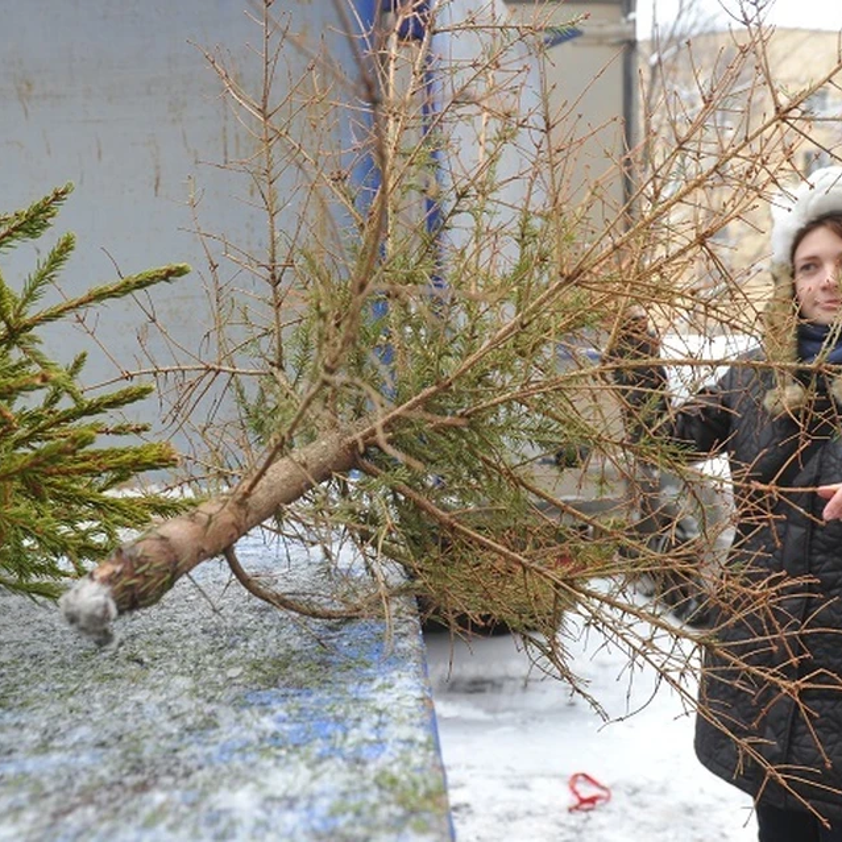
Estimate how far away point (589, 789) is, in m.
3.58
